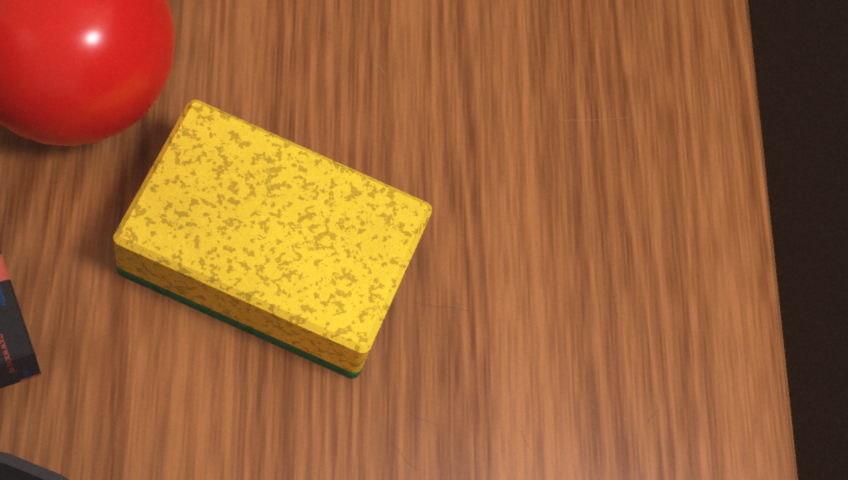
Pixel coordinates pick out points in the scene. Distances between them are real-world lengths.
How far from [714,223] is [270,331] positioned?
6.59 inches

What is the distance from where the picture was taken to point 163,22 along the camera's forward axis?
0.44 meters

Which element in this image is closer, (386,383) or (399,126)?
(386,383)

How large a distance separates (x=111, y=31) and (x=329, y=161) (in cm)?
8.0

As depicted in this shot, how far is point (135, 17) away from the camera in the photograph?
43.1cm

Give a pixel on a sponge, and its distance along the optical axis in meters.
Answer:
(270, 238), 0.438 meters

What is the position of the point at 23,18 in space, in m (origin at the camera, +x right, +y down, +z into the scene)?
(-0.120, -0.067, 0.419)

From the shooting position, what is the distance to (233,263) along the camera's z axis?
1.421 feet

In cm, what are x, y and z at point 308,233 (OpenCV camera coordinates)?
(-3.7, -0.2, 44.1)

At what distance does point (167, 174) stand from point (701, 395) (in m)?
0.19

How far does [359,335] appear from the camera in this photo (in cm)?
43.1

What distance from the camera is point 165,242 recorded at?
0.43 metres

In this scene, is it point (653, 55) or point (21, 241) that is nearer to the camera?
point (21, 241)

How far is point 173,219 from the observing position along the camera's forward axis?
0.43 meters

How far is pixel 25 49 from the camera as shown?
1.374ft

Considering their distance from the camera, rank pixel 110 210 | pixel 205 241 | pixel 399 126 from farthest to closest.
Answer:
pixel 399 126
pixel 110 210
pixel 205 241

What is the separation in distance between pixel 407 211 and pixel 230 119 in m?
0.07

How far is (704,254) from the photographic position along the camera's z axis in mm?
496
